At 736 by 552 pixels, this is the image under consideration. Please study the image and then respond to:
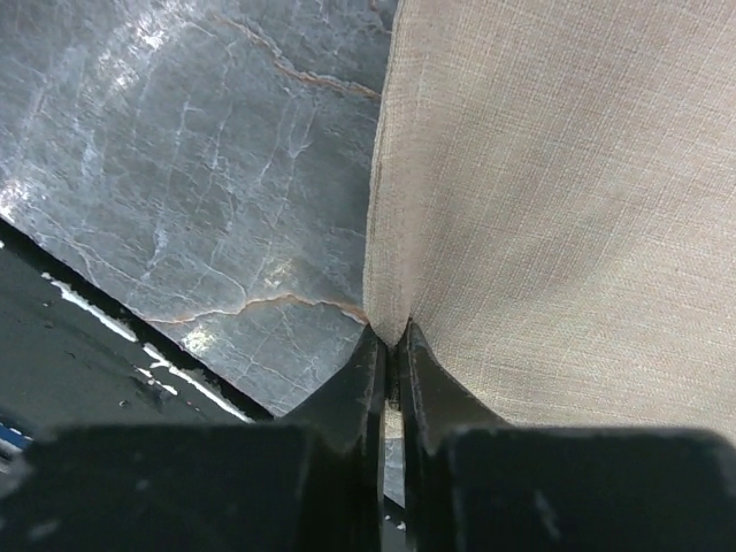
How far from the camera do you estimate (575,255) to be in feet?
0.46

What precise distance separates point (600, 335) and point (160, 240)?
13.3 centimetres

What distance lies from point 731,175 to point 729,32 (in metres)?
0.04

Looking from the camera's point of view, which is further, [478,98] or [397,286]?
[397,286]

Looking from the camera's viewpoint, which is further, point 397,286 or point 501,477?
point 397,286

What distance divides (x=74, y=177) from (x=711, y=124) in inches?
6.36

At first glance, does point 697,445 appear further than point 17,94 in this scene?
No

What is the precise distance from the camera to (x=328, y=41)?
0.11m

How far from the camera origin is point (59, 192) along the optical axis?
13.1 centimetres

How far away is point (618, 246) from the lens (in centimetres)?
13.7

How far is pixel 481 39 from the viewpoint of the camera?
113 millimetres

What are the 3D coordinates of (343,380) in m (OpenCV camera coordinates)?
(-0.005, 0.021, 0.100)

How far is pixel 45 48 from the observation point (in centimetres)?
11.5

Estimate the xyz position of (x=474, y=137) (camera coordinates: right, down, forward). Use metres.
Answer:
(0.027, -0.035, 0.123)

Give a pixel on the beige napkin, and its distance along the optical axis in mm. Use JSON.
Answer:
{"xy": [628, 207], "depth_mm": 131}

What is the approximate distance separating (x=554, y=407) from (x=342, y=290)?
87 mm

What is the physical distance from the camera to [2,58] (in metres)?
0.12

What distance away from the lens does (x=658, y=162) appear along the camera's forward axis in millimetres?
125
